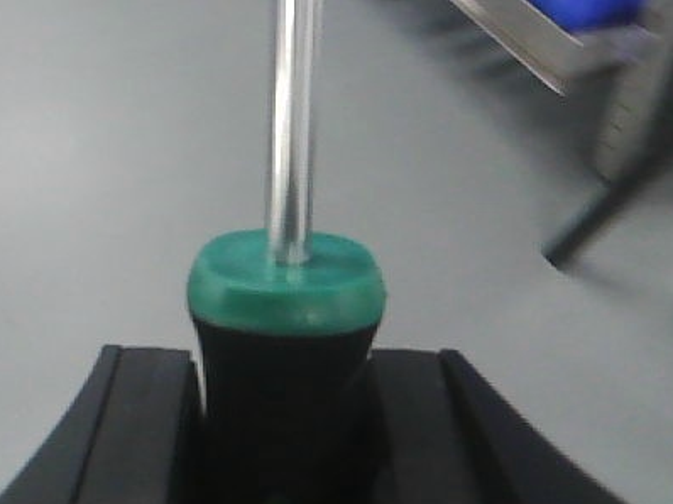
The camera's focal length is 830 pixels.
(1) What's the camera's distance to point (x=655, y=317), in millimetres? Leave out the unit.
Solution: 1413
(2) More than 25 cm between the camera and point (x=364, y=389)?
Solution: No
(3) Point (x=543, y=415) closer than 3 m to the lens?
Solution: Yes
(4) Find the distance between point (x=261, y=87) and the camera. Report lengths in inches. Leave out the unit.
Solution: 68.4
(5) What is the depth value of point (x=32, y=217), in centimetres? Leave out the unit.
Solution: 156.7
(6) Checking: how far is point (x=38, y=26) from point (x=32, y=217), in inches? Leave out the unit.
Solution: 24.8
